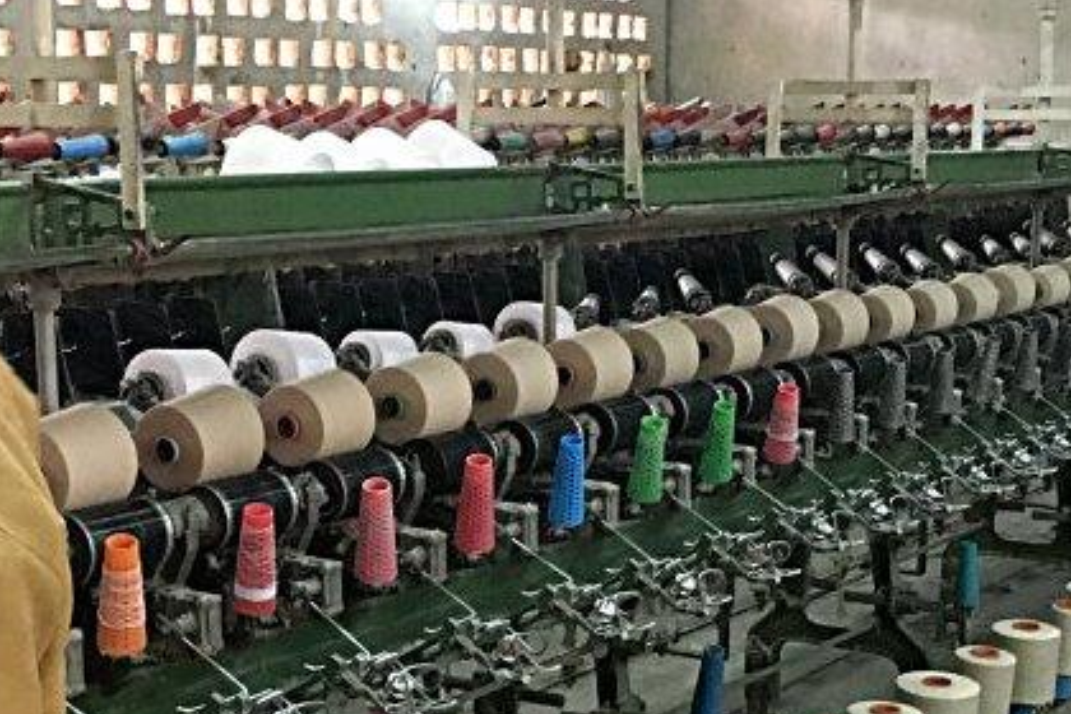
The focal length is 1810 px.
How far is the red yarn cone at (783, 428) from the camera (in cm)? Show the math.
Opposite edges: (782, 380), (780, 467)
Real span: about 22.7 cm
Span in the image = sqrt((782 - 780)^2 + (467 - 380)^2) = 87 px
Distance from the camera = focal length * real span / span in the image = 1810 * 22.7 / 87 = 472.3 cm
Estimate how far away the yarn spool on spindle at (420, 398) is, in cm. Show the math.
Opposite edges: (375, 405), (472, 387)
Real span: about 19.3 cm
Span in the image = sqrt((472 - 375)^2 + (405 - 387)^2) = 99 px
Distance from the camera = focal length * real span / span in the image = 1810 * 19.3 / 99 = 352.9 cm
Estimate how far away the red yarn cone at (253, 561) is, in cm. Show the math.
Opposite edges: (260, 502), (254, 620)
Real span: about 20.8 cm
Span in the image = sqrt((260 - 254)^2 + (620 - 502)^2) = 118 px
Distance from the camera = focal length * real span / span in the image = 1810 * 20.8 / 118 = 319.1 cm
